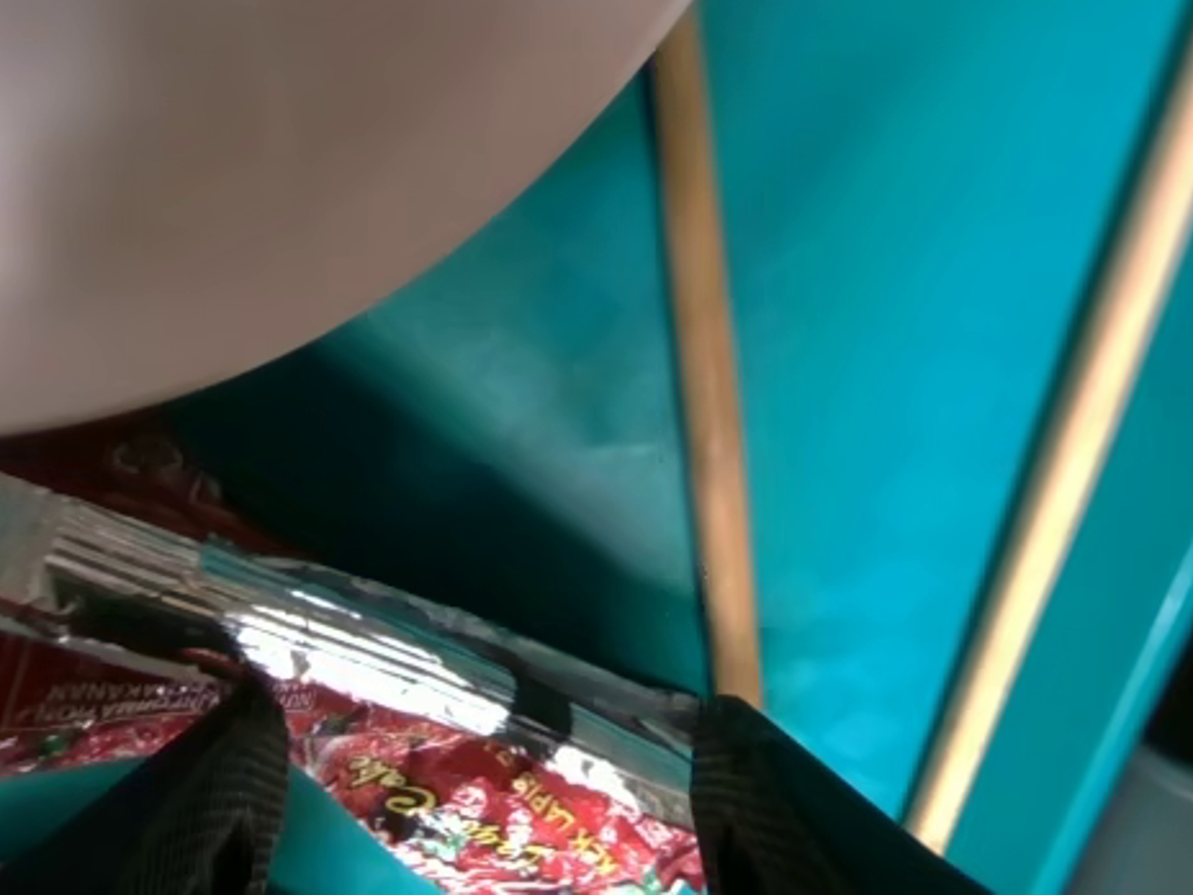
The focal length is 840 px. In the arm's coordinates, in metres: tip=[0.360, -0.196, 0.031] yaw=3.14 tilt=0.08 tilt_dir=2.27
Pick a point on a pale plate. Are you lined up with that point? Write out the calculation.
Pale plate: at (55, 183)
Where the gripper would land: (483, 673)
Offset right in the image ≈ -0.044 m
Offset up in the image ≈ 0.056 m
Image right, in the arm's axes = (cos(yaw), sin(yaw)) = (cos(3.14), sin(3.14)) = (-1.000, 0.002)
Image up, in the arm's axes = (-sin(yaw), cos(yaw)) = (-0.002, -1.000)
Move = offset right × image right + offset up × image up = -0.044 × (-1.000, 0.002) + 0.056 × (-0.002, -1.000) = (0.044, -0.056) m
New position = tip + move = (0.360, -0.196) + (0.044, -0.056) = (0.404, -0.252) m
Distance to move = √(0.044² + (-0.056)²) = 0.071 m
Lined up (within 0.02 m)? 0.071 ≥ 0.02, so no
